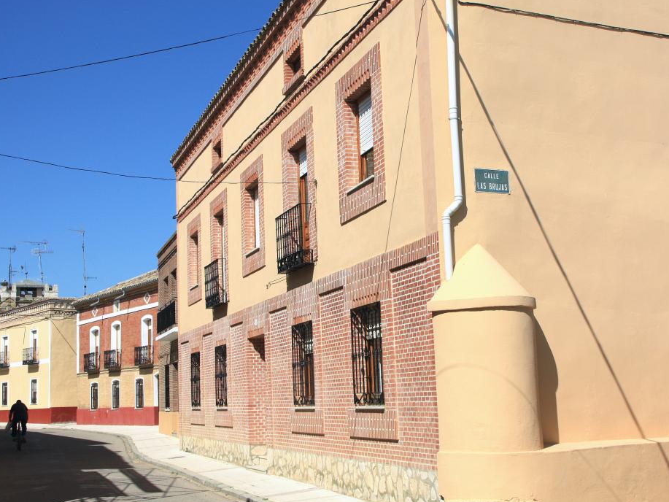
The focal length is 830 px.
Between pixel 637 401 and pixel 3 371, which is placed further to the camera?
pixel 3 371

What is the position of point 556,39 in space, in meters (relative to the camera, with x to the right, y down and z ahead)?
(2.80, -2.66, 10.43)

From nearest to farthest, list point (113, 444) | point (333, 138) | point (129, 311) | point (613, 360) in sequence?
point (613, 360)
point (333, 138)
point (113, 444)
point (129, 311)

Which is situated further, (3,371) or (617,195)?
(3,371)

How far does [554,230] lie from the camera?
1002cm

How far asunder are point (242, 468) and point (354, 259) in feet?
23.1

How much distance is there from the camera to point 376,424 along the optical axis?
37.3 feet

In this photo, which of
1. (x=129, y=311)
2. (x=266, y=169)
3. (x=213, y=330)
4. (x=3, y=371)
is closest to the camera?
(x=266, y=169)

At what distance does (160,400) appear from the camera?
3237 cm

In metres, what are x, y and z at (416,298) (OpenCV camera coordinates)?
(1.03, 0.59, 10.37)

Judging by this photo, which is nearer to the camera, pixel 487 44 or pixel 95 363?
pixel 487 44

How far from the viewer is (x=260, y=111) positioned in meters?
16.9

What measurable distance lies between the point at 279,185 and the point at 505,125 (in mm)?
6293

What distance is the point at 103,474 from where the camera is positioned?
17546 millimetres

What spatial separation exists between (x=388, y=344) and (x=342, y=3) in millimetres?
5446

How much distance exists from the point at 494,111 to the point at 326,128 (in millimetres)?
3940

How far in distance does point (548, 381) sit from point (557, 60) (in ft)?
13.2

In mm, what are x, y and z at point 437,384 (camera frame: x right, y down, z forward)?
(1191, 1542, 9594)

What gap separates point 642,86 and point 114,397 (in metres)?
38.4

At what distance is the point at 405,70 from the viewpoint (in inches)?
428

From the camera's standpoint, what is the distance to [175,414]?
29.7 m

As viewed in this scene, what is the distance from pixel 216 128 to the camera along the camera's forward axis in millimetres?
20415

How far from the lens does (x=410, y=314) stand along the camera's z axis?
1052 cm
